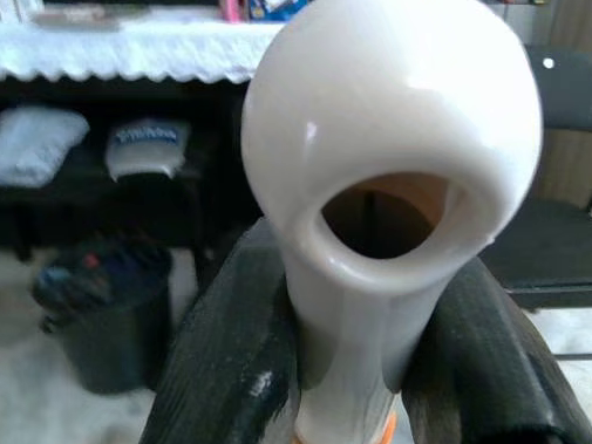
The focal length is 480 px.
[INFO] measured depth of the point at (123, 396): 104 centimetres.
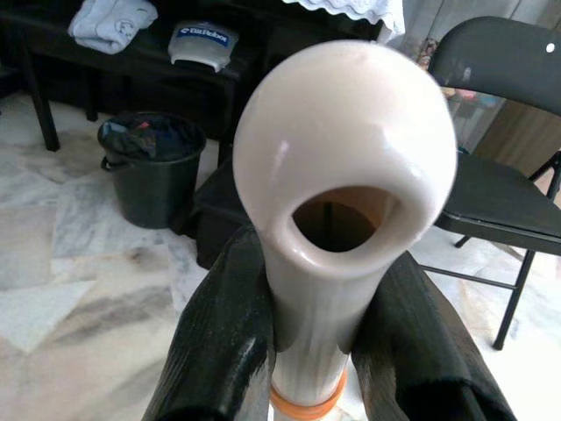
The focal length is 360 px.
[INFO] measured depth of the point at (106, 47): 91 centimetres.
